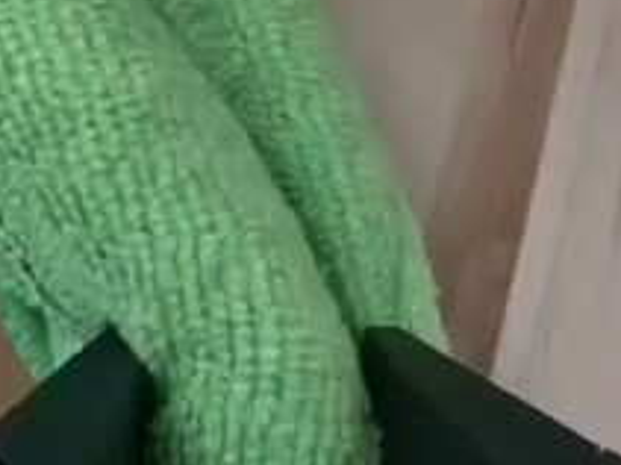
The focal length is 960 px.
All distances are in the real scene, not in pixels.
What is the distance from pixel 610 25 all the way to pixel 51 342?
10.6 centimetres

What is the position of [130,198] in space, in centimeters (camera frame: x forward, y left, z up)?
(9.5, 1.8, 0.3)

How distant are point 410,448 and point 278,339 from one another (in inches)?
0.63

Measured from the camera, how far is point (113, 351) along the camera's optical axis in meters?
0.093

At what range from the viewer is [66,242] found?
9.5 centimetres

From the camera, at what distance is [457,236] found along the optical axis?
0.479ft

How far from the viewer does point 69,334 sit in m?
0.099

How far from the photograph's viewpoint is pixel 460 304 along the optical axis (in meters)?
0.146

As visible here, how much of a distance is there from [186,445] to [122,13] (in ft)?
0.149

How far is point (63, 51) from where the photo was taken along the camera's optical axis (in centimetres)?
9.6

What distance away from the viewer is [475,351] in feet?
0.481

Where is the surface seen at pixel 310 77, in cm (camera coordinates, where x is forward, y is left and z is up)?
(11.2, 0.0, 1.8)

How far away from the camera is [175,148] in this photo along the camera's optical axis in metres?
0.096

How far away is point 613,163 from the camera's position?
0.522ft

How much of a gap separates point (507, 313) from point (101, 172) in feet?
0.250

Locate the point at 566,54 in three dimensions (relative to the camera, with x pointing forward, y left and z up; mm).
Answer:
(156, -40, 28)

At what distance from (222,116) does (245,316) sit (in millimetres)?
22

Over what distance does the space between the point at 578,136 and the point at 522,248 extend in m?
0.021
